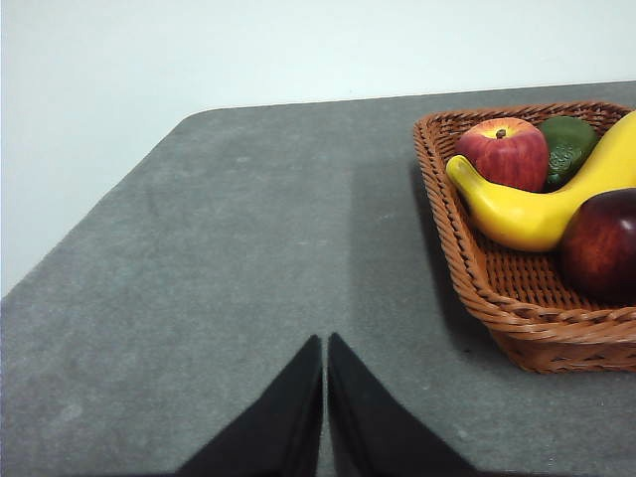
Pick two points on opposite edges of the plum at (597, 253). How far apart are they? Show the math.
Real span ≈ 6.1 cm
Edge pixels: (597, 196), (597, 299)
Span in the image = 299 - 196 = 103 px
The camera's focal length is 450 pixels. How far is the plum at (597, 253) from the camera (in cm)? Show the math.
Distance from the camera = focal length × real span / span in the image = 450 × 6.1 / 103 = 26.7 cm
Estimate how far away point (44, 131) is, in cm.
75.4
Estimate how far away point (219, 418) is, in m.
0.240
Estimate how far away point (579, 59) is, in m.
0.656
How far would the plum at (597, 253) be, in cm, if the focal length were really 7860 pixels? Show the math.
Distance from the camera = focal length × real span / span in the image = 7860 × 6.1 / 103 = 465.5 cm
